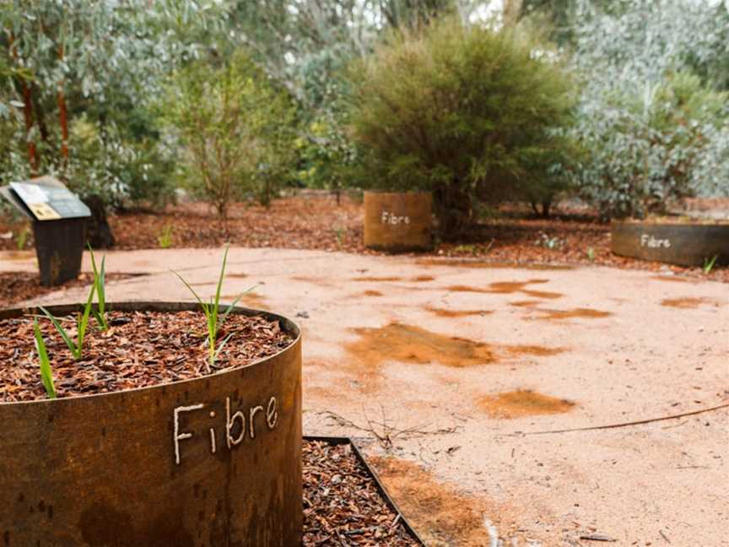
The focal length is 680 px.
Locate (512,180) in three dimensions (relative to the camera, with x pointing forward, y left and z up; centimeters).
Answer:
(946, -207, 130)

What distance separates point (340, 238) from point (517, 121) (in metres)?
2.96

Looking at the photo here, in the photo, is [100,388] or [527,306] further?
[527,306]

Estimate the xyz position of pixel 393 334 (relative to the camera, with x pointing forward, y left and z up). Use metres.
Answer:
(4.59, -0.20, -0.41)

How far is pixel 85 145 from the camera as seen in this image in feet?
32.4

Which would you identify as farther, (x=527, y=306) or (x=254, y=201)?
(x=254, y=201)

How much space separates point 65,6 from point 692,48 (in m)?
11.5

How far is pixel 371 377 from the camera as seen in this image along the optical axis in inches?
144

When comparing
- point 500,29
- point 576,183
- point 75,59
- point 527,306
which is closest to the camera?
point 527,306

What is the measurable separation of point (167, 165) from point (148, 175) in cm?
56

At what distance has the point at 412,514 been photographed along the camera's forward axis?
2230 mm

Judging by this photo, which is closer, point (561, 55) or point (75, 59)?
point (75, 59)

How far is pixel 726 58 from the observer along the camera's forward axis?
16.5 m

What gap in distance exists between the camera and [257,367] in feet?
5.51

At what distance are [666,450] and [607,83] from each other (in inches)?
410

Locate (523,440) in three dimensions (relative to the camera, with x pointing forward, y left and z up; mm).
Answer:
(2822, -663, -695)

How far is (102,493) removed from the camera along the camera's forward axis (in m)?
1.42

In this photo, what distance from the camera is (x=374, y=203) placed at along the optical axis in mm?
8836

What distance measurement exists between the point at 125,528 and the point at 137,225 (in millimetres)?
11210

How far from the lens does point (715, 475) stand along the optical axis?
97.3 inches

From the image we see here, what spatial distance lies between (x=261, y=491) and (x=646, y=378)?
2.63 m

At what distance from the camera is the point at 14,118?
5.95 meters

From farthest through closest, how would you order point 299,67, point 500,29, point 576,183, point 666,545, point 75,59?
point 299,67, point 576,183, point 500,29, point 75,59, point 666,545
